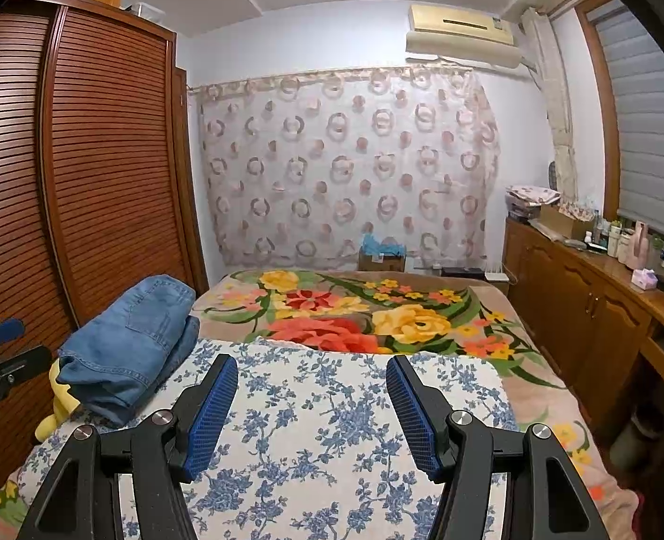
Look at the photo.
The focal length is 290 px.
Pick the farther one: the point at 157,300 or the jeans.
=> point at 157,300
